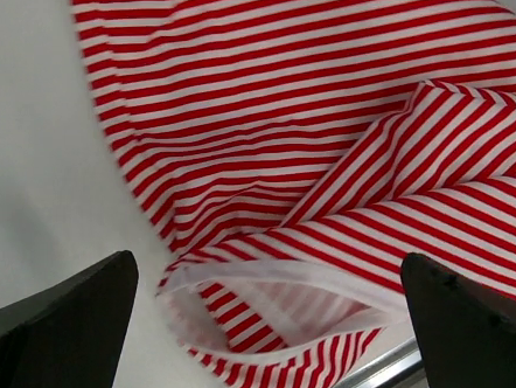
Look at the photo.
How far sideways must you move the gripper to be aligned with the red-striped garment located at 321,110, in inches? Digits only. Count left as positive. -1.1
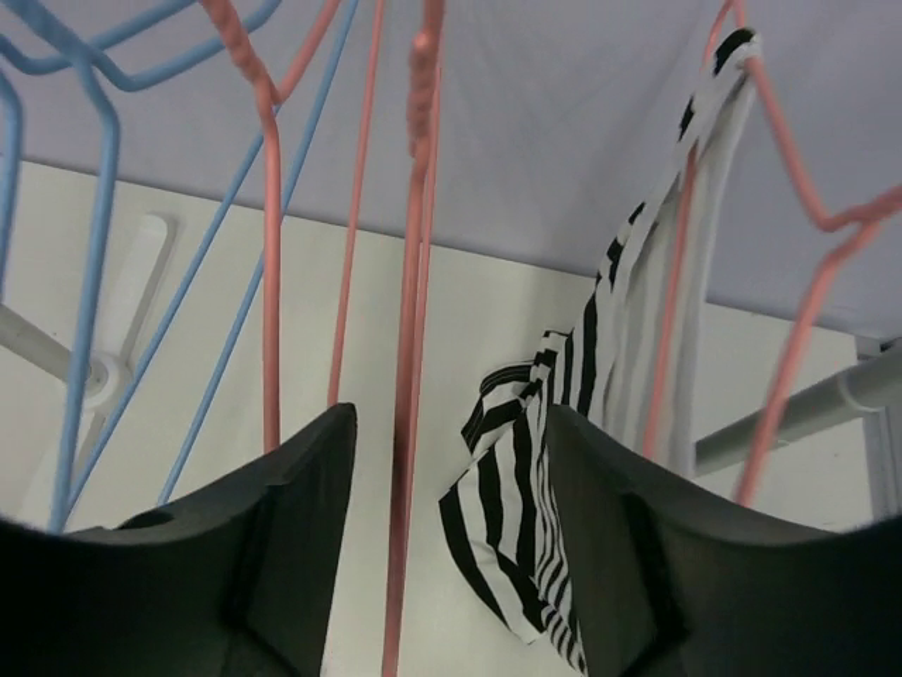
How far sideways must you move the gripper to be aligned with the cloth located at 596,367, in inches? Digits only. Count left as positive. -3.5
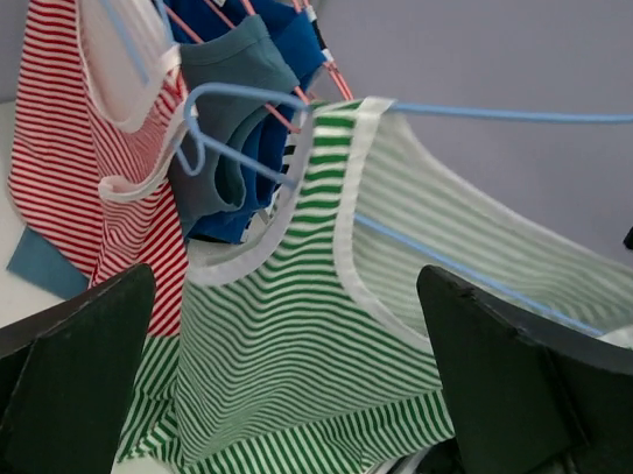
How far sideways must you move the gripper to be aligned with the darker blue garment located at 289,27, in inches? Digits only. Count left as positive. 0.2
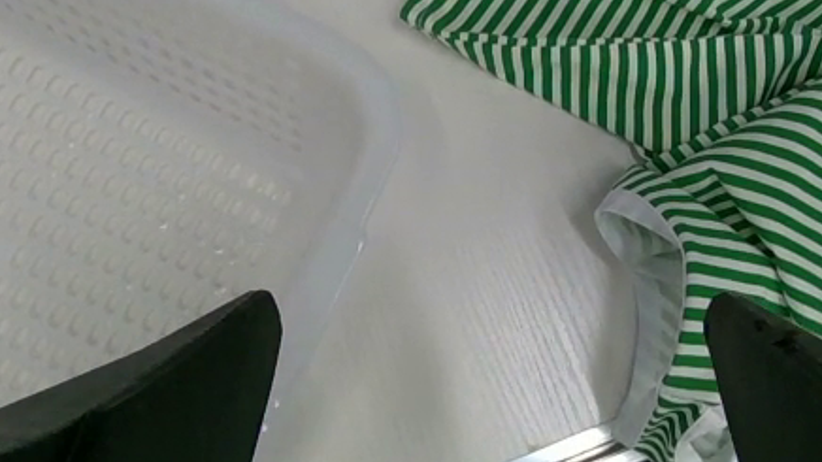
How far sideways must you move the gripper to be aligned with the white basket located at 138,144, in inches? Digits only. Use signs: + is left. 7.0
